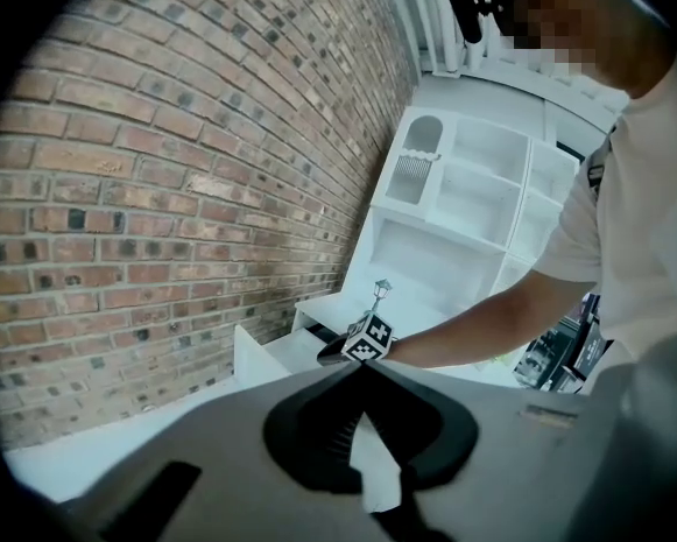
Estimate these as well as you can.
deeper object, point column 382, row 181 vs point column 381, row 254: point column 381, row 254
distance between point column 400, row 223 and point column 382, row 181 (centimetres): 33
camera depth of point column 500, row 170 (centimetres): 71
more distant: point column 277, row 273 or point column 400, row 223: point column 400, row 223
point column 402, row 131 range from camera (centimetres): 78
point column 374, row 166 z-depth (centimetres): 101
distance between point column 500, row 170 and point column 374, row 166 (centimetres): 78
